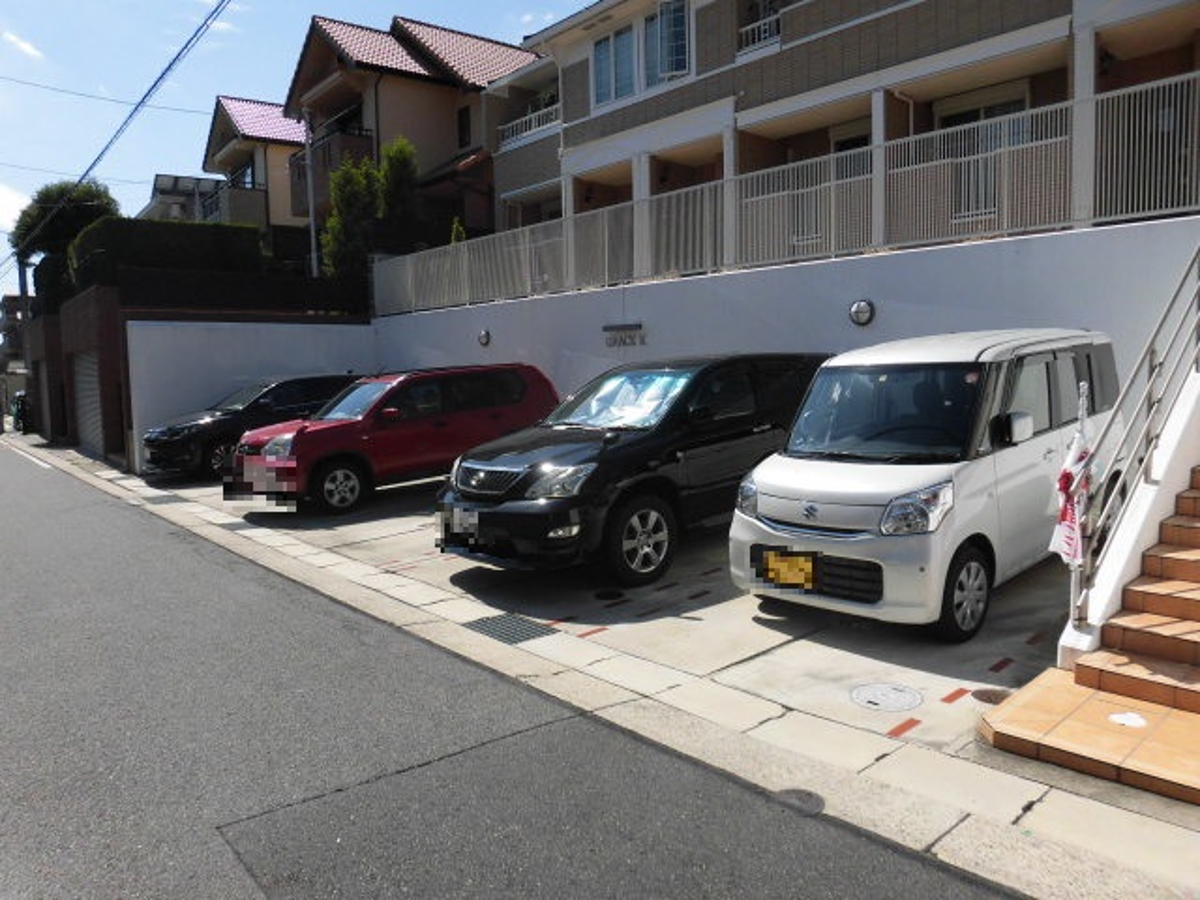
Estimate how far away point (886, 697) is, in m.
3.848
